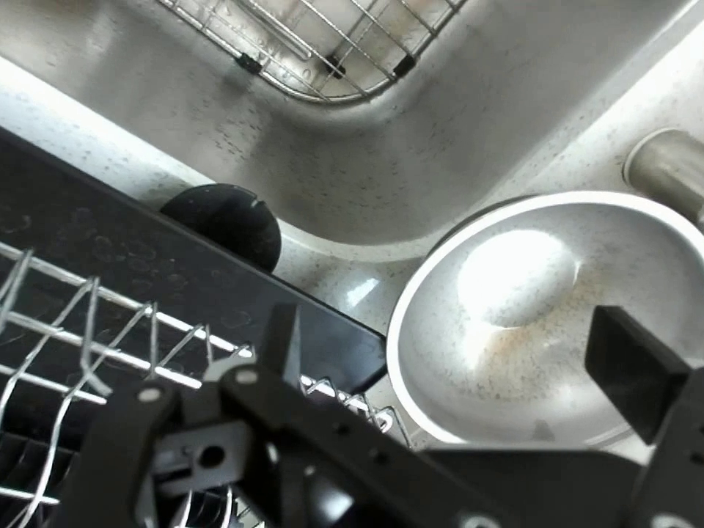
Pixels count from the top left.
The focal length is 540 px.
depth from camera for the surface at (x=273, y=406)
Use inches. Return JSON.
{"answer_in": 4.1}

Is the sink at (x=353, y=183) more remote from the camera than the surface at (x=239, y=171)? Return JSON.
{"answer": true}

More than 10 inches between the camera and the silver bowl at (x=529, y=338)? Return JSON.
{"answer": true}

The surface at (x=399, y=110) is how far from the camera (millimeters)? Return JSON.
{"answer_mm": 509}

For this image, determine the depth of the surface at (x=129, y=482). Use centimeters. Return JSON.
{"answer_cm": 8.4}

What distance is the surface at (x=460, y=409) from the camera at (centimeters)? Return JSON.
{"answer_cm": 38.2}

